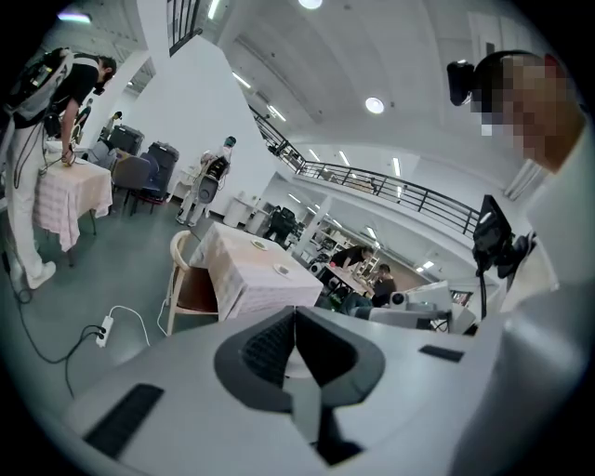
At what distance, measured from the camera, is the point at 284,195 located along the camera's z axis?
6682mm

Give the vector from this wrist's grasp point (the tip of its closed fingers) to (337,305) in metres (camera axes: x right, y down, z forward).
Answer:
(0.720, 1.137, 2.155)

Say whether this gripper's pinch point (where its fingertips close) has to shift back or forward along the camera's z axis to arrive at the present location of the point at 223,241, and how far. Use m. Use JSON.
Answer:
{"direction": "forward", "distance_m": 0.661}

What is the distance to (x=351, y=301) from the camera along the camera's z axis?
2.112 m

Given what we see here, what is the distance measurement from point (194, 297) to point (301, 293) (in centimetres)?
63.6

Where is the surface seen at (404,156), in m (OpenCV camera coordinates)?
(4.086, -3.035, 4.022)

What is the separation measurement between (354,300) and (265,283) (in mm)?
2070

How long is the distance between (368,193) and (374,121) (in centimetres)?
297.2

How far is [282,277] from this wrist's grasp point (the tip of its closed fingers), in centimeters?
69.9

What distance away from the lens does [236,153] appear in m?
3.076

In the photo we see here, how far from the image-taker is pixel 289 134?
684.6cm

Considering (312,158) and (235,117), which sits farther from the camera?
(312,158)

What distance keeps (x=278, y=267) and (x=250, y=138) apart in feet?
12.104

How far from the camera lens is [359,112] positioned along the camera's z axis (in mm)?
3760

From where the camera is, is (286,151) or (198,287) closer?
(198,287)

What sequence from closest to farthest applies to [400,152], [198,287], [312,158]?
[198,287] < [400,152] < [312,158]

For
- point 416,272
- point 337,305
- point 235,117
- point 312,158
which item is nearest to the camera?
point 337,305

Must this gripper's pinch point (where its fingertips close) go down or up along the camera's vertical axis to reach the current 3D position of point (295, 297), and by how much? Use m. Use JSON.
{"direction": "down", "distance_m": 0.315}

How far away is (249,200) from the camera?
3.893 metres

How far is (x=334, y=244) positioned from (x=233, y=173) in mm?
3582

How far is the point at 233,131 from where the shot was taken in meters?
2.755

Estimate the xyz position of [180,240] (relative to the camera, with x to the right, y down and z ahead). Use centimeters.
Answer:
(-66.5, 1.5, 68.2)

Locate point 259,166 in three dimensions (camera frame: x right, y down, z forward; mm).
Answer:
(-999, -1992, 3632)

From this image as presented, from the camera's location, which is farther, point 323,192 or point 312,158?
point 312,158

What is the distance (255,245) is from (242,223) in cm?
337.6

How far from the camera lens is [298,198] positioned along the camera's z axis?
692.8cm

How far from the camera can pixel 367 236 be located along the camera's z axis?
5.950m
